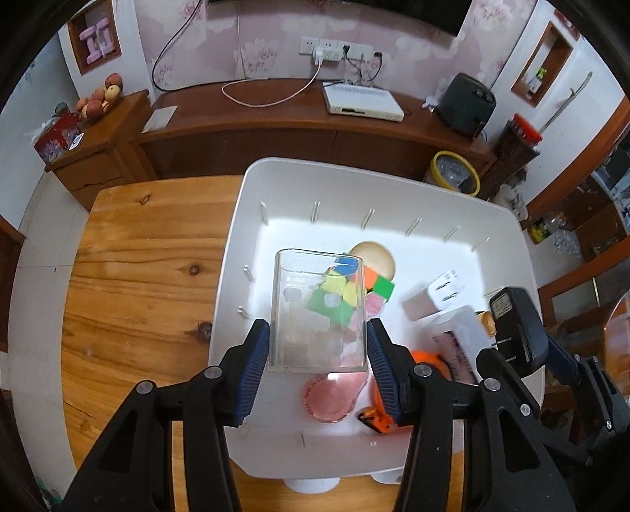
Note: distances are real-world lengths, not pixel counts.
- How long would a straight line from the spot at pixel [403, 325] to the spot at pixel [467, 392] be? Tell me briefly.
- They're about 18.1 cm apart.
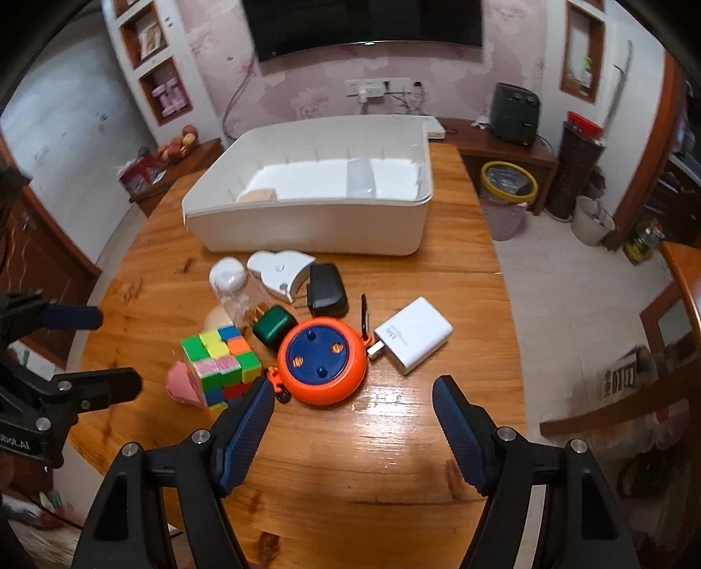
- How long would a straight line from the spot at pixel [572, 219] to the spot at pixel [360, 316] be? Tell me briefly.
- They're about 156.7 cm apart.
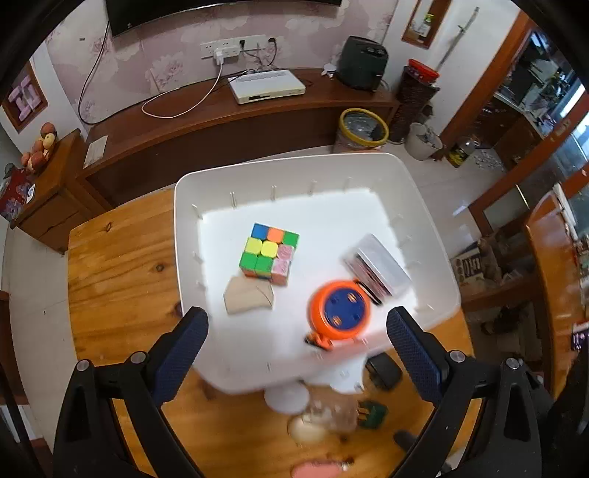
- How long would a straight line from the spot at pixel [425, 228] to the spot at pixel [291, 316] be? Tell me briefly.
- They're about 21.6 cm apart.
